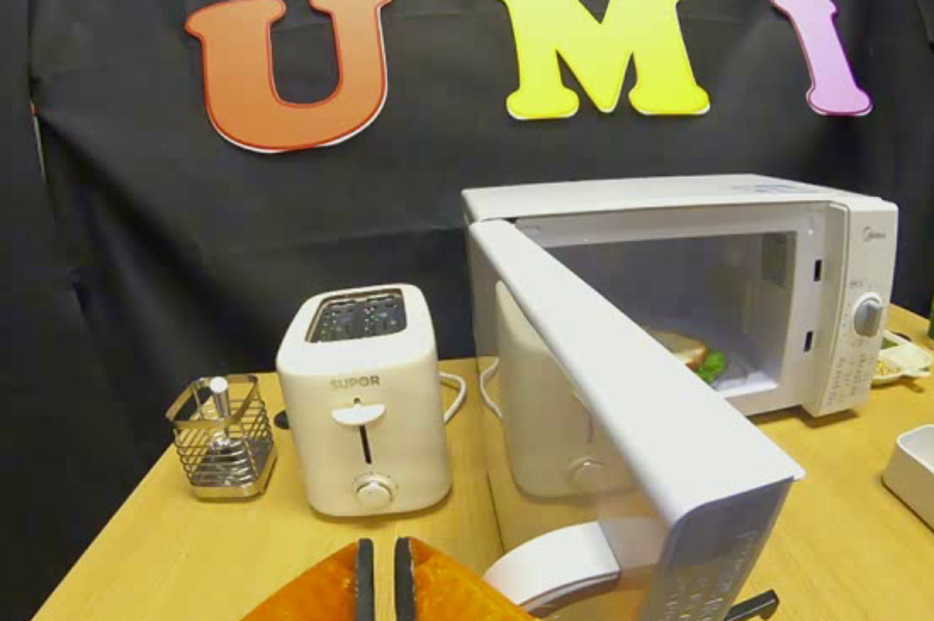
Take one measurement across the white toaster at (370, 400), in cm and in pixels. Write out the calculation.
Actual size ≈ 10.8 cm
Edge pixels: (288, 412), (441, 391)
Apparent size = sqrt((441 - 288)^2 + (412 - 391)^2) = 154 px
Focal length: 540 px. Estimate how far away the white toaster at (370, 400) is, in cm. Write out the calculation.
Distance = focal length * actual size / apparent size = 540 * 10.8 / 154 = 37.9 cm
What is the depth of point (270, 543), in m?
0.371
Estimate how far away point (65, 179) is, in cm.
64.9
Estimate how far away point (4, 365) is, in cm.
56.4
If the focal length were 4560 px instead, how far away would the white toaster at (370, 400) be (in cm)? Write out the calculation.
Distance = focal length * actual size / apparent size = 4560 * 10.8 / 154 = 319.8 cm
